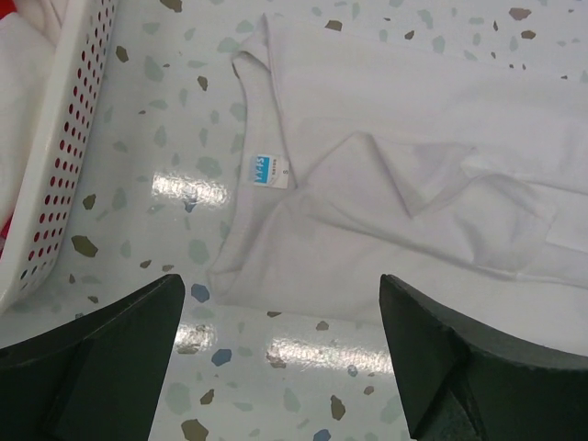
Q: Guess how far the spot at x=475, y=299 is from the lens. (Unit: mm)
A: 295 mm
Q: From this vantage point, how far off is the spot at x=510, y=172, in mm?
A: 306 mm
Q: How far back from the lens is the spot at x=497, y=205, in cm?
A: 30.2 cm
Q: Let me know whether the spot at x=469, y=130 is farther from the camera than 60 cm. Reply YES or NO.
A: NO
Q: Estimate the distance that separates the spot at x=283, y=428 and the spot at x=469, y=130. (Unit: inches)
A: 11.2 in
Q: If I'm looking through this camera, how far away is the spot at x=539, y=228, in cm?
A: 30.5 cm
